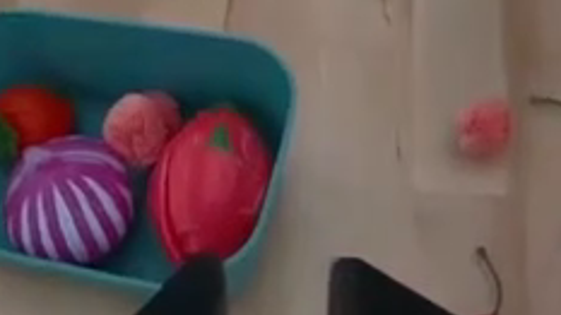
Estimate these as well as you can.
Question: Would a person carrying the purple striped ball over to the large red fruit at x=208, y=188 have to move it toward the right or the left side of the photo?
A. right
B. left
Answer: A

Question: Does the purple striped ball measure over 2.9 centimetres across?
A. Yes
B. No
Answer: A

